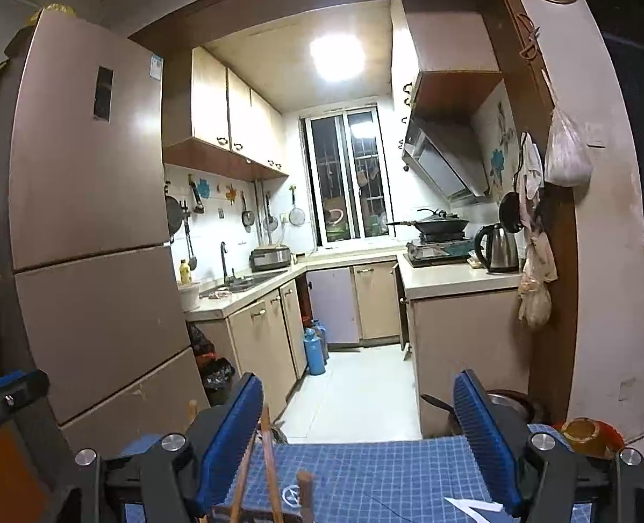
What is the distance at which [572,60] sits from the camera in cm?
75.9

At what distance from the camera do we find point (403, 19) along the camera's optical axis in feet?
3.83

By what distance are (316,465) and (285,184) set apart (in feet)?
9.81

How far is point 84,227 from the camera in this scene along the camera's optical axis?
2.196ft

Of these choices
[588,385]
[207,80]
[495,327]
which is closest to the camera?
[588,385]

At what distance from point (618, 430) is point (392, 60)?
276.5 cm

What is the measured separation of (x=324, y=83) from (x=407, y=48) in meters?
1.46

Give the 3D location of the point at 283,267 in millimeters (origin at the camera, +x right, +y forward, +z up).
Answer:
(-346, 2932, -55)

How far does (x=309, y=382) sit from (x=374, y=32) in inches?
97.68

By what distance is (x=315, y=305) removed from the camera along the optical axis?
9.246 ft

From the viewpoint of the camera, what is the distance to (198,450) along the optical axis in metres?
0.08

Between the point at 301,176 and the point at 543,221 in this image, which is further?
the point at 301,176

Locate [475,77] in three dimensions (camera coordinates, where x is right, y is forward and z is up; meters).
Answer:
(0.636, 1.165, 0.819)

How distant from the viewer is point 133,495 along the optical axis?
62 mm

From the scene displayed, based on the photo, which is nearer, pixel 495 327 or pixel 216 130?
pixel 495 327

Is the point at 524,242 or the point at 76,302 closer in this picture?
the point at 76,302

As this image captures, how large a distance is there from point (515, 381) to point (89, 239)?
163.4 centimetres

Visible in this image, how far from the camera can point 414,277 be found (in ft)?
4.78

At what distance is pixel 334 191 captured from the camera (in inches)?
128.65

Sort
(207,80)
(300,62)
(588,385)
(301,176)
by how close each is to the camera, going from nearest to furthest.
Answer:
(588,385) < (207,80) < (300,62) < (301,176)

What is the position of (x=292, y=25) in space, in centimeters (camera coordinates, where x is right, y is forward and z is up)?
(-21.9, 163.4, 143.2)

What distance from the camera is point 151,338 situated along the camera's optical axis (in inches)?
33.86

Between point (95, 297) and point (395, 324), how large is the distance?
2370 millimetres
